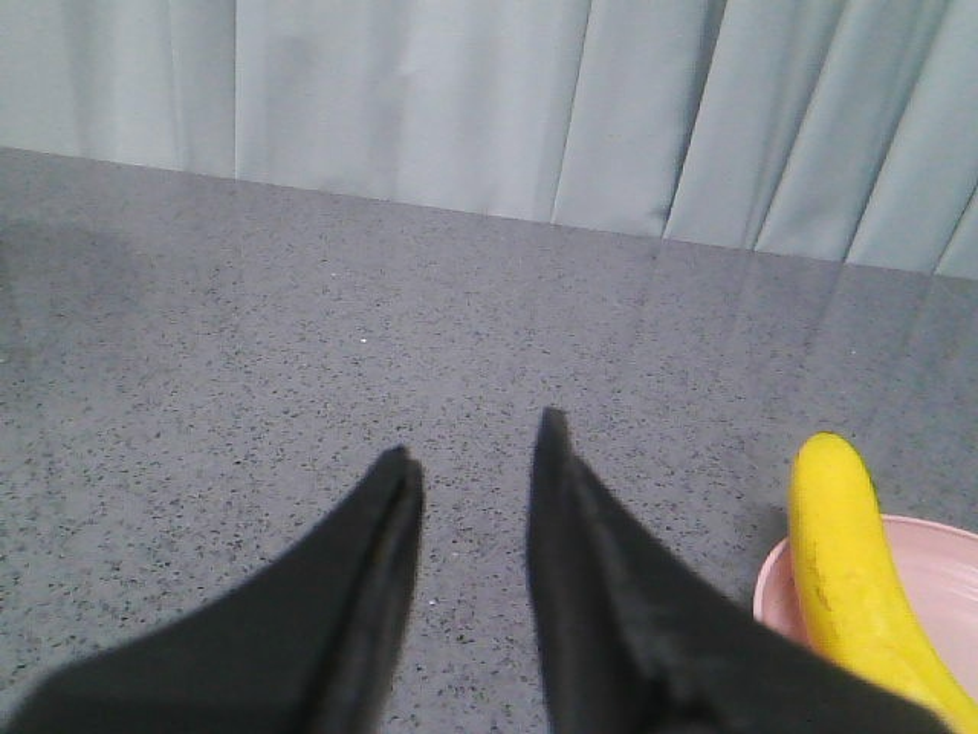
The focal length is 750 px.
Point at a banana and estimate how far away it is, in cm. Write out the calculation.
Pixel: (861, 620)
Edges: (807, 625), (898, 582)
Span in the image = sqrt((898 - 807)^2 + (625 - 582)^2) = 101 px
Actual span: about 4.0 cm
Depth = focal length * actual span / span in the image = 750 * 4.0 / 101 = 29.7 cm
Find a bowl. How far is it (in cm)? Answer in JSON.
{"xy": [935, 554], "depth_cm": 37.6}
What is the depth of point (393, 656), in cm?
9.9
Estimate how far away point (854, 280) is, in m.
0.739
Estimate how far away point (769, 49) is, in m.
0.677
